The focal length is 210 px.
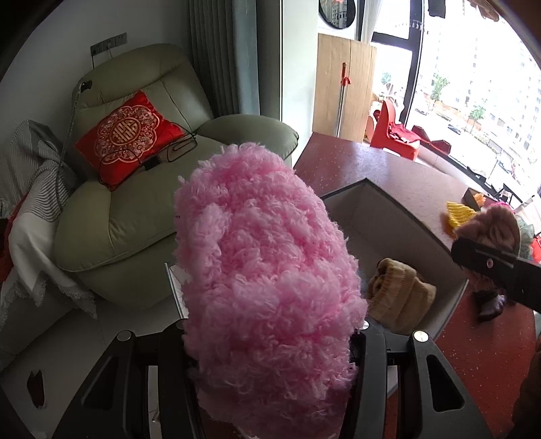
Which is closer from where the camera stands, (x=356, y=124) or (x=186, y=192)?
(x=186, y=192)

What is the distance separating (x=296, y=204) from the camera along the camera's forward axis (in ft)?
0.288

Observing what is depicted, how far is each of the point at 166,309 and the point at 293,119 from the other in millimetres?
1121

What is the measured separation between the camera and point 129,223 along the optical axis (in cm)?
49.4

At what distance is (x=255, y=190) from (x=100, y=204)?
0.725 metres

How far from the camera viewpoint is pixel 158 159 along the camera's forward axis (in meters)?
0.635

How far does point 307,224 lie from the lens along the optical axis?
0.084m

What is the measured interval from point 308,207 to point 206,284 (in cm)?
5.2

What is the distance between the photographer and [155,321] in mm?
702

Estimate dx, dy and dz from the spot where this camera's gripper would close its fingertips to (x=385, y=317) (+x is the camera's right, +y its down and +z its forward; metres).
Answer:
(0.111, 0.051, 0.040)

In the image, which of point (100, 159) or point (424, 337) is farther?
point (100, 159)

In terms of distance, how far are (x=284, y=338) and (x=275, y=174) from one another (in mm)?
70

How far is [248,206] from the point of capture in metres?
0.086

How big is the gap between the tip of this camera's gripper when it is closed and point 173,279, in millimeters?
99

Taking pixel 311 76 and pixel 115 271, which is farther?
pixel 311 76

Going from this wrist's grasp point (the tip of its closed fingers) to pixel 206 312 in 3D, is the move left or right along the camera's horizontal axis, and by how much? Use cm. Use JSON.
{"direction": "left", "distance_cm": 2.2}

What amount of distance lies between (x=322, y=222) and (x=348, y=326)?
4.4 centimetres

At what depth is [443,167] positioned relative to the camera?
1477 millimetres

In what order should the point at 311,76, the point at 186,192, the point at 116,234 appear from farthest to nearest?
the point at 311,76 > the point at 116,234 > the point at 186,192

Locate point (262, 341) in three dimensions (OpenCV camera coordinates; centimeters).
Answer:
(-0.3, 3.6, 6.1)

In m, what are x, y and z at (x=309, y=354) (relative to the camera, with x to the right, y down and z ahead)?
(0.013, 0.041, 0.061)

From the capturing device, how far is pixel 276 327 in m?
0.062

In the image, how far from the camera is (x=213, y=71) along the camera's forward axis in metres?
0.874

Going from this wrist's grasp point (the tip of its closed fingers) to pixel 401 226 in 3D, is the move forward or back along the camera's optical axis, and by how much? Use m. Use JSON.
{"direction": "forward", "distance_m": 0.110}

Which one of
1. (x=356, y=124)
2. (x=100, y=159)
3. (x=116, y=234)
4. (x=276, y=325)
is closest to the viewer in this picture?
(x=276, y=325)

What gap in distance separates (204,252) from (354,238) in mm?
284

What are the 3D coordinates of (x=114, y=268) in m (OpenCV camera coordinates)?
(-0.480, 0.114, 0.494)
